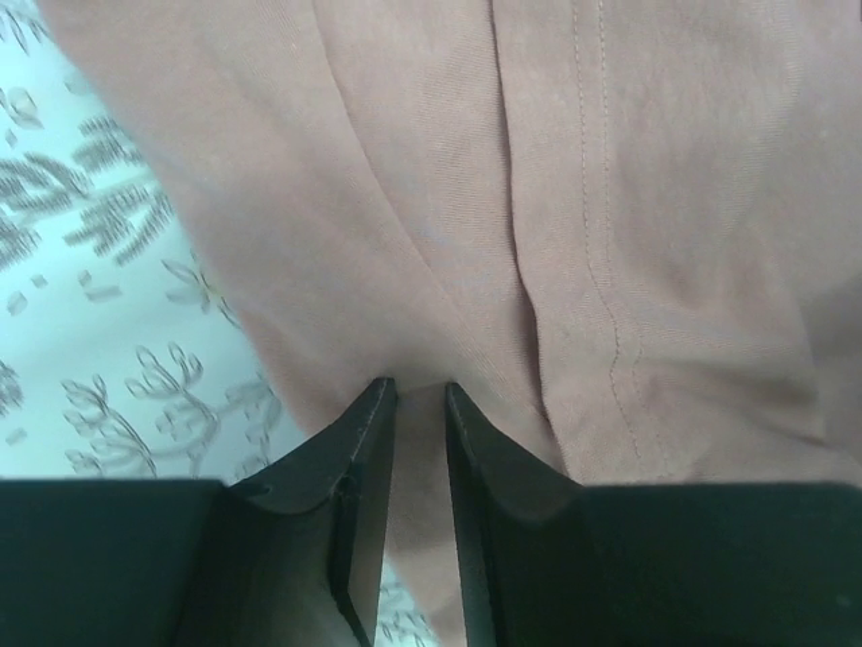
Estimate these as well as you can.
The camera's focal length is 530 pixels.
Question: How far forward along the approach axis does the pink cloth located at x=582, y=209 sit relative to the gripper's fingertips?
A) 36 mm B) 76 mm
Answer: A)

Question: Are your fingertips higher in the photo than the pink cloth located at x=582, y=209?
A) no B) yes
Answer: A)

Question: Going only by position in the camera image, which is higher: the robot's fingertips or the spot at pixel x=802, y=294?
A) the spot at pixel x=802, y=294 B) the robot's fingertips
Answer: A)

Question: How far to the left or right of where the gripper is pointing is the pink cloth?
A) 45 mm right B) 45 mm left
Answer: A)

